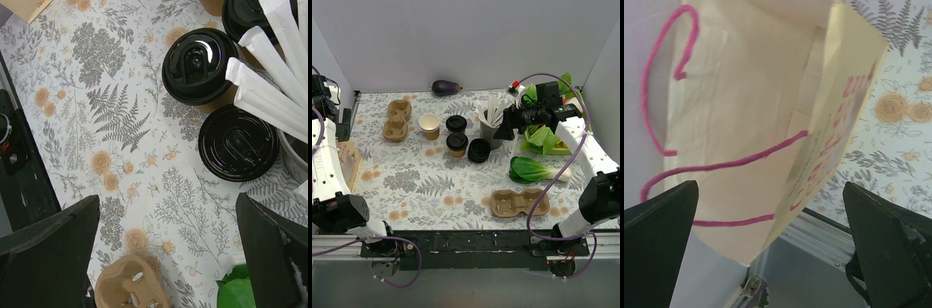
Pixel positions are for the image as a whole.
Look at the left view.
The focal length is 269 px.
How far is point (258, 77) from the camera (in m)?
0.17
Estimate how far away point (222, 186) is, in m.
0.36
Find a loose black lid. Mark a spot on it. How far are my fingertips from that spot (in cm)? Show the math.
Where the fingertips would meet: pixel (167, 201), depth ~ 14.9 cm
Loose black lid: pixel (238, 142), depth ~ 31.5 cm
Forward = object depth - fingertip depth = 31.5 - 14.9 = 16.6 cm
Right of the fingertips ~ 8.2 cm
Down from the fingertips ~ -4.8 cm
Straight-line distance = sqrt(forward**2 + right**2 + down**2) = sqrt(16.6**2 + 8.2**2 + (-4.8)**2) = 19.1 cm
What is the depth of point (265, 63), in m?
0.18
